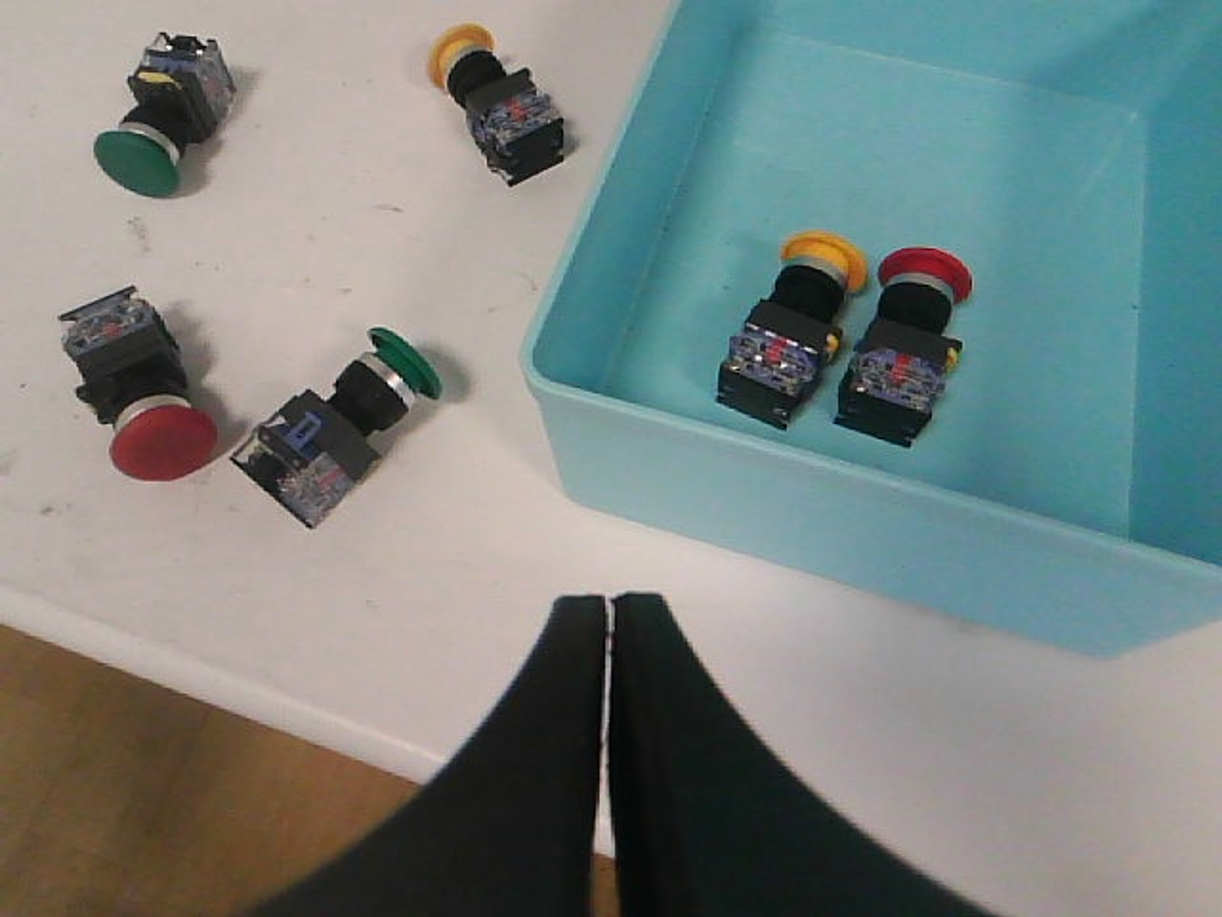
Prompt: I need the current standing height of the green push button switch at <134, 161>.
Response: 34 millimeters

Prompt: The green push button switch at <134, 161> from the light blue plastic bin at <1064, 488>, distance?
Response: 427 millimeters

